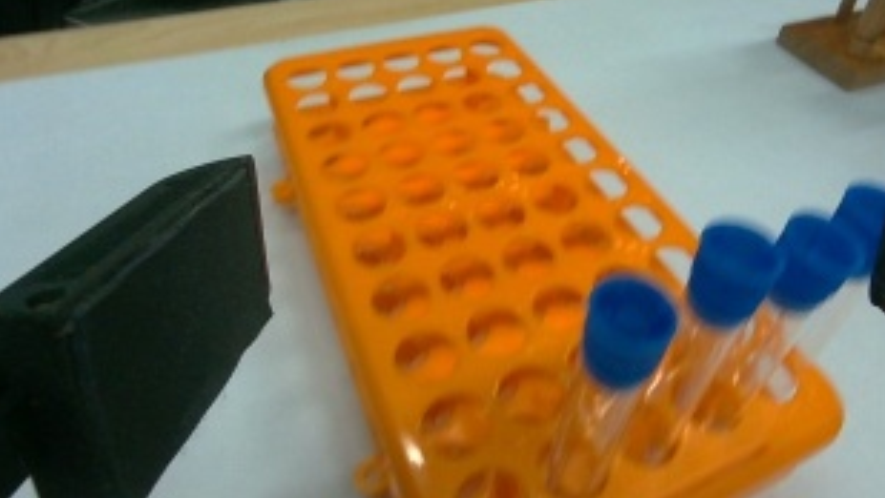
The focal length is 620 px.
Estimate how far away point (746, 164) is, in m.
0.34
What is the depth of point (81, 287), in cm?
5.8
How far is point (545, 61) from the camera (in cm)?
40.3
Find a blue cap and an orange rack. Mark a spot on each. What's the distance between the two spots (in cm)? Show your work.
Blue cap: at (628, 316), depth ≈ 11.1 cm
Orange rack: at (476, 207), depth ≈ 22.6 cm
Difference across the image ≈ 3.5 cm
Depth difference = 22.6 - 11.1 = 11.5 cm
Total distance = sqrt(difference across the image^2 + depth difference^2) = sqrt(3.5^2 + 11.5^2) = 12.0 cm
